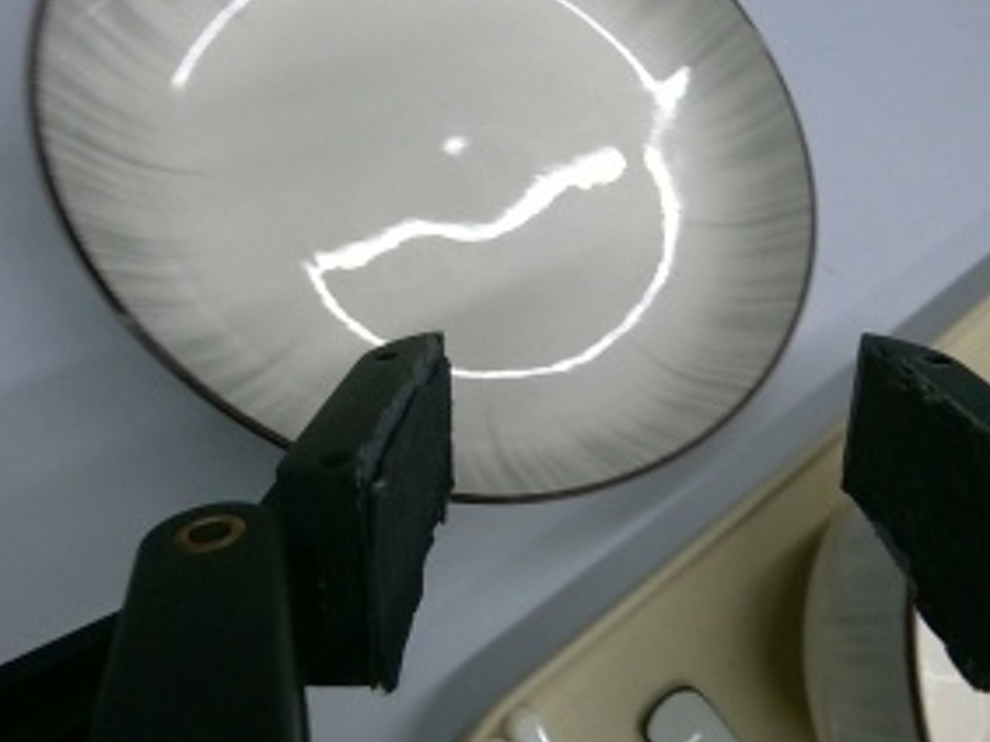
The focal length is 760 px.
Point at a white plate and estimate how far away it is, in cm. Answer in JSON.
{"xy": [421, 187], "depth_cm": 19.1}
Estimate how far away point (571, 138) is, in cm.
21.4
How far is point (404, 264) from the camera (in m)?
0.18
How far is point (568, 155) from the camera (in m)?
0.21
